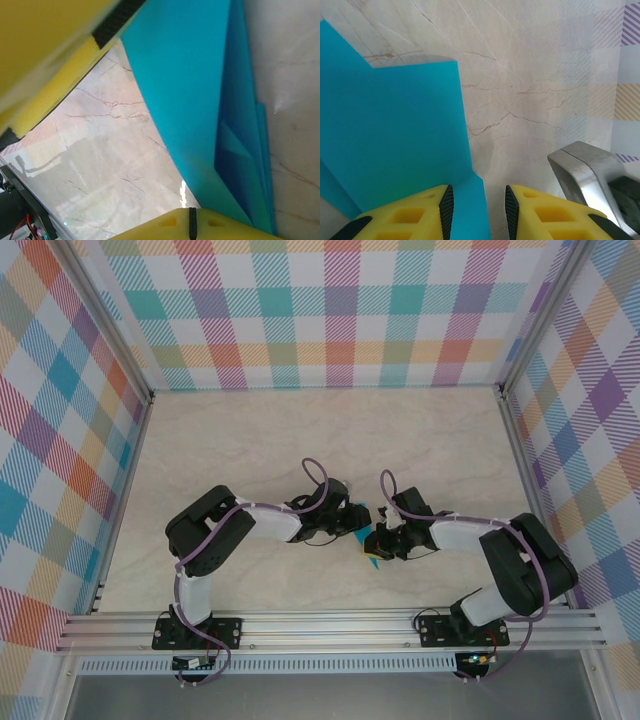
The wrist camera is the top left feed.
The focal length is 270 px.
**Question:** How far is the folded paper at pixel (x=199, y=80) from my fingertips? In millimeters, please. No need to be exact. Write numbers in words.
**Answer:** fifty-three millimetres

